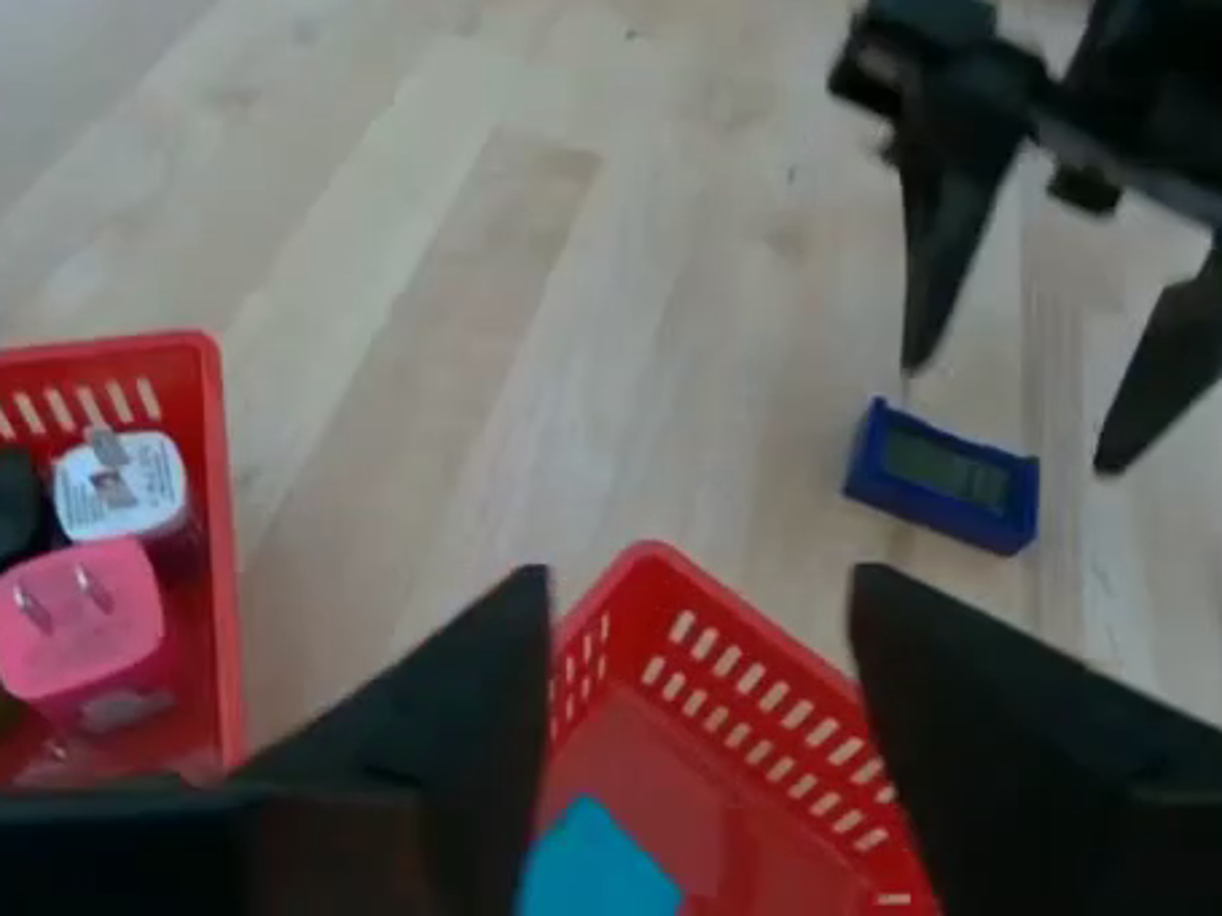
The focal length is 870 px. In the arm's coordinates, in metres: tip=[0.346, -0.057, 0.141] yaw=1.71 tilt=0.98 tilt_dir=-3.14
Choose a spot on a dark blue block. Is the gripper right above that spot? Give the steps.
Dark blue block: pixel (941, 482)
Spot straight below the gripper: (544, 832)
Gap right in the image ~ 0.127 m
Gap up in the image ~ 0.112 m
Image right, in the arm's axes = (cos(yaw), sin(yaw)) = (cos(1.71), sin(1.71)) = (-0.139, 0.990)
Image up, in the arm's axes = (-sin(yaw), cos(yaw)) = (-0.990, -0.139)
Move = gap right * image right + gap up * image up = 0.127 * (-0.139, 0.990) + 0.112 * (-0.990, -0.139) = (-0.129, 0.110) m
Goal = tip + move = (0.346, -0.057) + (-0.129, 0.110) = (0.217, 0.053) m
Distance to move = sqrt((-0.129)**2 + 0.110**2) = 0.170 m
Lined up (within 0.02 m)? 0.170 >= 0.02, so no
